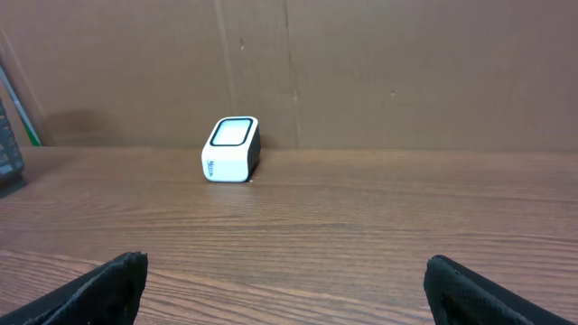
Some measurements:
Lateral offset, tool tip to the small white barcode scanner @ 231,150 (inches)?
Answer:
3.9 in left
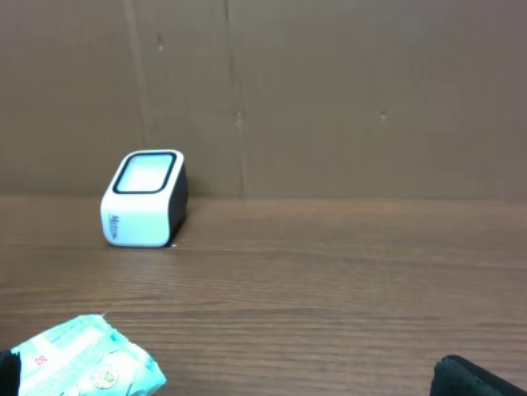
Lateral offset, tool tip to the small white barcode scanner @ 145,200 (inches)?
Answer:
3.9 in left
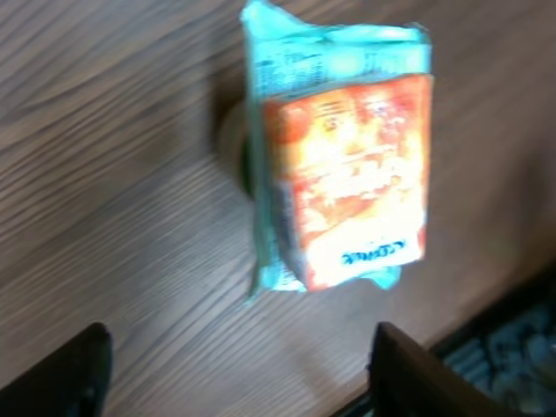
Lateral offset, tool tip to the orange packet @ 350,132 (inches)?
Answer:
1.6 in right
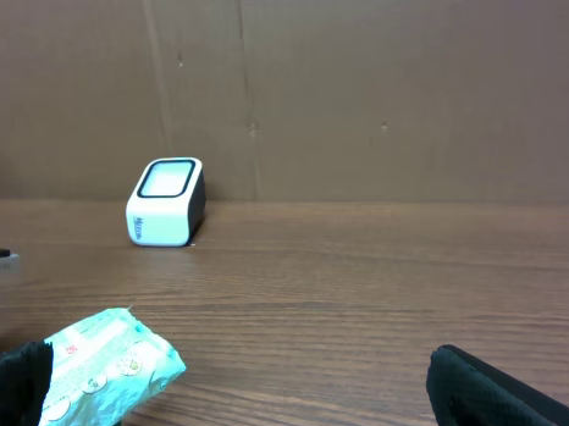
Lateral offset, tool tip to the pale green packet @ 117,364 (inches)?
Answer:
2.6 in left
